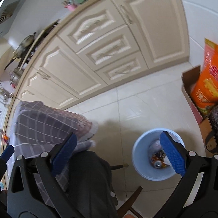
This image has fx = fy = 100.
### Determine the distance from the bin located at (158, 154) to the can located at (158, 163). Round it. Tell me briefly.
approx 0.06 meters

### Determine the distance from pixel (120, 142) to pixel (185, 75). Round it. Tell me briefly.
approx 0.68 meters

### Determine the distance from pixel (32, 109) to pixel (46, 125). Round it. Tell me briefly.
approx 0.08 meters

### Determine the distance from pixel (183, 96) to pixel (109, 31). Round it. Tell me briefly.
approx 0.69 meters

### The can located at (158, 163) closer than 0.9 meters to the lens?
yes

